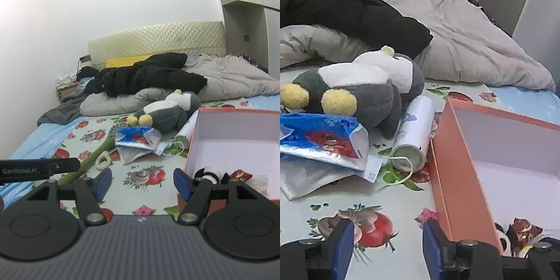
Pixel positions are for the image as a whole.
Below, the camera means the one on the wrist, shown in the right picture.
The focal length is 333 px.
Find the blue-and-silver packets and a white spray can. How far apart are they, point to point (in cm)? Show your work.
Blue-and-silver packets: pixel (319, 142), depth ≈ 47.9 cm
White spray can: pixel (416, 133), depth ≈ 56.6 cm
Gap in the image plane ≈ 15.0 cm
Depth gap = 56.6 − 47.9 = 8.7 cm
Distance = √(gap in the image plane² + depth gap²) = √(15.0² + 8.7²) = 17.3 cm
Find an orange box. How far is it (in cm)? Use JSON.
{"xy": [450, 160], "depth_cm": 49.4}
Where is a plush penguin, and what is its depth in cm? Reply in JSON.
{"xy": [363, 89], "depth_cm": 53.5}
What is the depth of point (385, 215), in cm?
47.4
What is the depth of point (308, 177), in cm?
45.6
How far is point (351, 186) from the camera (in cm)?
50.4
